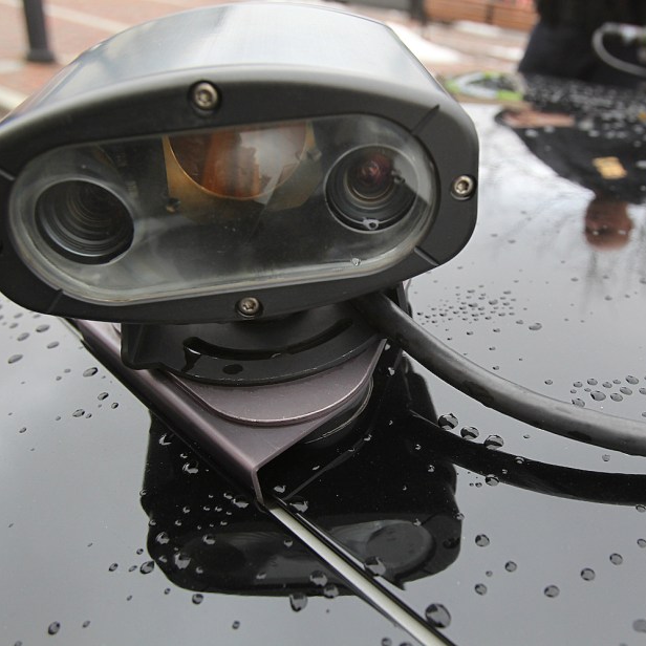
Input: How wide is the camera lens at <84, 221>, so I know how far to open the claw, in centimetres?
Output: approximately 3.4 cm
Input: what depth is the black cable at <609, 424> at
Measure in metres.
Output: approximately 0.306 m
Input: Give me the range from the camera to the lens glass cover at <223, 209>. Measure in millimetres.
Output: approximately 297 mm
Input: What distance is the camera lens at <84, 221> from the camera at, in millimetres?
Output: approximately 291 mm
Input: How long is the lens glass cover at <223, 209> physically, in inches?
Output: approximately 5.5 in
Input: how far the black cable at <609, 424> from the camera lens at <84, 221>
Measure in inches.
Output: approximately 7.4 in
